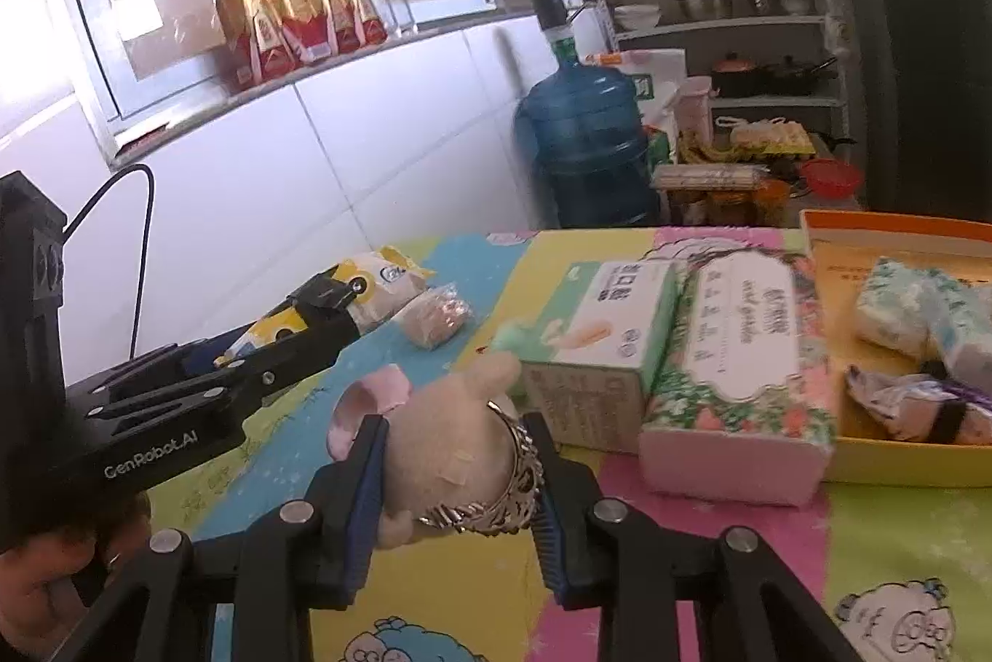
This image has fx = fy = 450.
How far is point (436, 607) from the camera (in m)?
0.183
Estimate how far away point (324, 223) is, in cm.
55.9
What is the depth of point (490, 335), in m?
0.353
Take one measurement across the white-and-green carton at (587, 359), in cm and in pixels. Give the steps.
True size ≈ 10.7 cm
Opposite edges: (564, 442), (616, 260)
Size in pixels = √((616 - 564)² + (442 - 260)²) = 189 px
